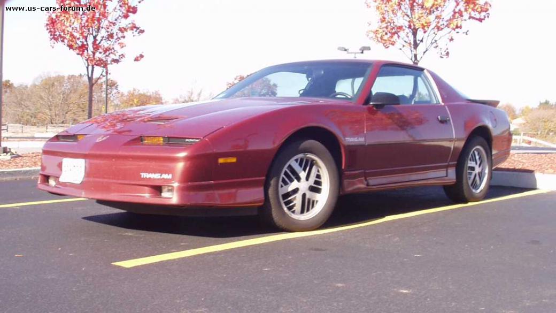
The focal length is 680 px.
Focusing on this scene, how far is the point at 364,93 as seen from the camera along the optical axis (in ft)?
18.1

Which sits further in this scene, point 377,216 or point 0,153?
point 0,153

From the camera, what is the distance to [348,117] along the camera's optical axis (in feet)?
16.9

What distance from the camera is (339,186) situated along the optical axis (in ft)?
17.0

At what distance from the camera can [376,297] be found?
10.6 feet

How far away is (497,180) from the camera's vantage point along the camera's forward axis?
333 inches

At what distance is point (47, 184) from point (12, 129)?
134ft

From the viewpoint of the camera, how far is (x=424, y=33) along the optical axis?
14.4 m

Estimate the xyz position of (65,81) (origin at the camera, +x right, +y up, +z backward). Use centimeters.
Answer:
(-1549, 545, -4944)

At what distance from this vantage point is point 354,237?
15.4ft

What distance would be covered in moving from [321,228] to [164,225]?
116cm

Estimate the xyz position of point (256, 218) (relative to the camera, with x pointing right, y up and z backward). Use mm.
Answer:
(-170, -494, -5449)

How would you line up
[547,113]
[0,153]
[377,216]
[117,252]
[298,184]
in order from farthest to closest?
[547,113]
[0,153]
[377,216]
[298,184]
[117,252]

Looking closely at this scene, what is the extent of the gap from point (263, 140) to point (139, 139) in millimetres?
817

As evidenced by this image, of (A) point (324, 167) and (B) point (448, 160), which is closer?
(A) point (324, 167)

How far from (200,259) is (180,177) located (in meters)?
0.58

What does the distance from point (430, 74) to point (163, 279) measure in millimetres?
3960

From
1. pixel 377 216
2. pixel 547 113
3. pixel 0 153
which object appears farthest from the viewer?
pixel 547 113

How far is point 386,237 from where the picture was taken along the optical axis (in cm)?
473

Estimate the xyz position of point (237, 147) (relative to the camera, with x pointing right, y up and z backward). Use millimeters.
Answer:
(-266, 59, -4410)

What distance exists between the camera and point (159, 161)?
4.28 m

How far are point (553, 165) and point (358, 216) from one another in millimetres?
5683
